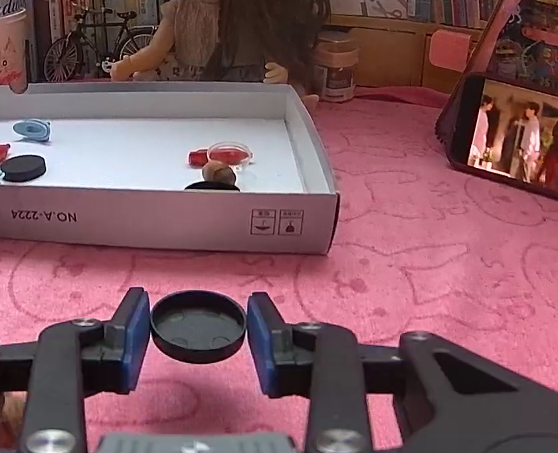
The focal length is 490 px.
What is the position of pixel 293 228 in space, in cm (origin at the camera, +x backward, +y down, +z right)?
(-25.3, 0.1, 0.7)

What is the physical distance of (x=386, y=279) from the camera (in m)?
0.246

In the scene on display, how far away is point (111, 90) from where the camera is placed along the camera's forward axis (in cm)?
42.9

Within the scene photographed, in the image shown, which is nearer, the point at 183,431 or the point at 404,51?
the point at 183,431

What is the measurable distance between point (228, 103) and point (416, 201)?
0.204m

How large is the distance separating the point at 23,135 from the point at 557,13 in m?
0.461

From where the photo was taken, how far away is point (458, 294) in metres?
0.238

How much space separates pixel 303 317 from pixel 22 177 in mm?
216

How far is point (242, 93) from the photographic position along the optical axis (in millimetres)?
439

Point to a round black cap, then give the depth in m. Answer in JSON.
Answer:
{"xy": [198, 327], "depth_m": 0.147}

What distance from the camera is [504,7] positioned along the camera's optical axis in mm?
342

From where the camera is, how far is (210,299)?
155mm

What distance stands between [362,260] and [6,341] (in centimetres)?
17.8

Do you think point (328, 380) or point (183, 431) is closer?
point (328, 380)

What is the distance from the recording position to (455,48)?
0.418 meters

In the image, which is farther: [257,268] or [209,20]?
[209,20]

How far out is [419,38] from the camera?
1.778 ft

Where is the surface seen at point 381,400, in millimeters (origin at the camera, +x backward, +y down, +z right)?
(-168, 62, 38)
